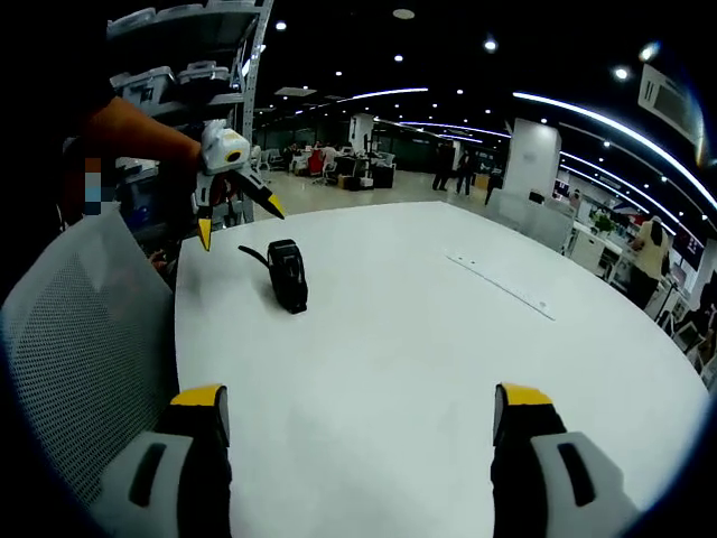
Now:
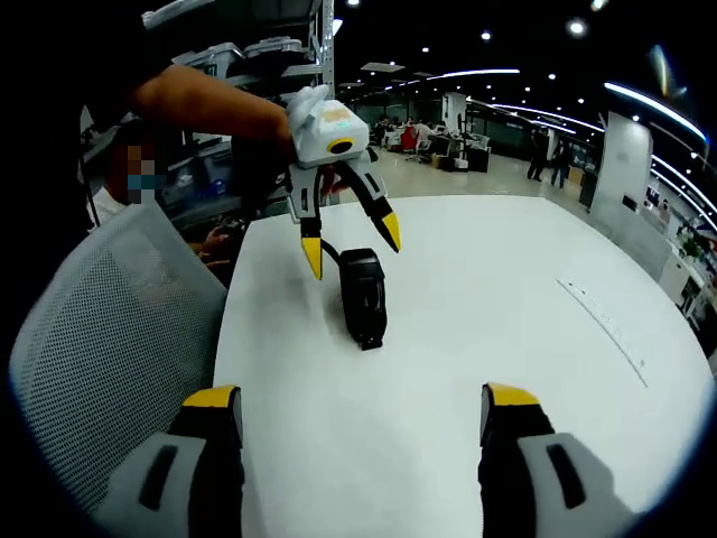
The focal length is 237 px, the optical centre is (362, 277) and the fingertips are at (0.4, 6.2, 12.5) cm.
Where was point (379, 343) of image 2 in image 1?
[304, 307]
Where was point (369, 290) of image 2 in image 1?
[292, 264]
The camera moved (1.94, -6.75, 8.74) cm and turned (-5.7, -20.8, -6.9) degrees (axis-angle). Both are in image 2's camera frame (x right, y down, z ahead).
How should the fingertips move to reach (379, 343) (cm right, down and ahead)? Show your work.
Same point in image 1: (304, 307)
Lens distortion: small
With the camera's turn undone = (304, 307) rotated by (5.7, 20.8, 6.9) degrees = (390, 281)
Parallax in y = 281 − 343 = -62 px
Pixels from centre = 281 − 277 = 4 px
Depth = (focal length × move down − pixels from centre × move ahead) ÷ parallax = (237 × (-6.75) − 4 × 8.74) ÷ (-62) = (-1599.75 − 34.96) ÷ (-62) = -1634.71 ÷ (-62) = 26.4 cm
Right of the camera ≈ 1.9 cm
Down from the camera ≈ 7.6 cm
From the fingertips = (right, down, depth) − fingertips = (1.9, 7.6, 26.4) − (0.4, 6.2, 12.5) = (1.5, 1.4, 13.9) cm
Between the fingers? no
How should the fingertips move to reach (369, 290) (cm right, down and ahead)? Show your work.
Same point in image 1: (292, 264)
Lens distortion: small
With the camera's turn undone = (292, 264) rotated by (5.7, 20.8, 6.9) degrees = (383, 238)
Parallax in y = 238 − 290 = -52 px
Pixels from centre = 238 − 277 = -39 px
Depth = (focal length × move down − pixels from centre × move ahead) ÷ parallax = (237 × (-6.75) − (-39) × 8.74) ÷ (-52) = (-1599.75 − (-340.86)) ÷ (-52) = -1258.89 ÷ (-52) = 24.2 cm
Right of the camera = (x − centre x) × depth ÷ focal length = (369 − 362) × 24.2 ÷ 237 = 0.7 cm
Down from the camera = (y − centre y) × depth ÷ focal length = (290 − 277) × 24.2 ÷ 237 = 1.3 cm
From the fingertips = (right, down, depth) − fingertips = (0.7, 1.3, 24.2) − (0.4, 6.2, 12.5) = (0.3, -4.9, 11.7) cm
Between the fingers? no
